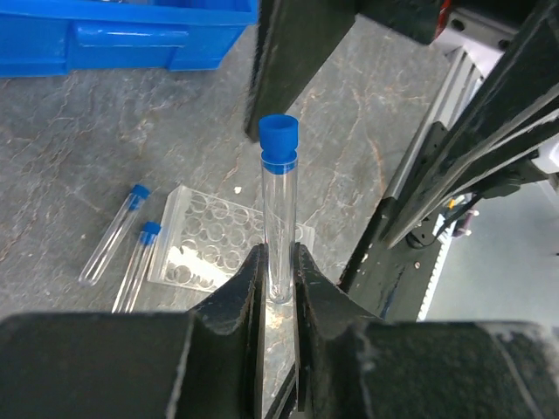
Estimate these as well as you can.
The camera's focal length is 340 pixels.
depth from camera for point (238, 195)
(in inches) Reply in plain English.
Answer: 13.0 inches or so.
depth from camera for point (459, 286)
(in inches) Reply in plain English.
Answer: 19.4 inches or so.
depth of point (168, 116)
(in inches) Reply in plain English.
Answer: Approximately 12.0 inches.
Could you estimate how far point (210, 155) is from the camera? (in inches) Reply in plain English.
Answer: 12.6 inches.
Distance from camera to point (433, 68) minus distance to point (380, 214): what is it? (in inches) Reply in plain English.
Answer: Point (433, 68) is farther by 5.1 inches.
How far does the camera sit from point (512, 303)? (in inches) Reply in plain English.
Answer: 22.2 inches, roughly.
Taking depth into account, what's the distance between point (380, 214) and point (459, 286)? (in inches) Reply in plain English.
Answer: approx 7.1 inches
